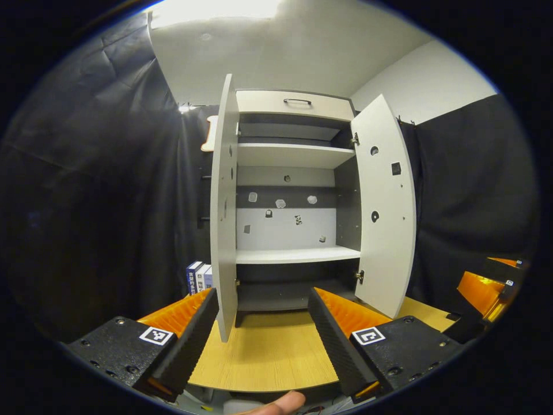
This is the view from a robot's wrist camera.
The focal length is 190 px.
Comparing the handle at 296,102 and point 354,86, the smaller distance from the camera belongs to the handle at 296,102.
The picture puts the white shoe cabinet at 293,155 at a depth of 69 centimeters.
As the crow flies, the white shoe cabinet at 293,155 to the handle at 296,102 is 25 centimeters.
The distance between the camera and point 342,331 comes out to 8 centimeters.
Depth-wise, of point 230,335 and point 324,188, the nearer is point 230,335.
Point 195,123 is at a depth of 99 centimeters.
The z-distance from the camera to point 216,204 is 34 centimeters.
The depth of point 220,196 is 37 centimeters.
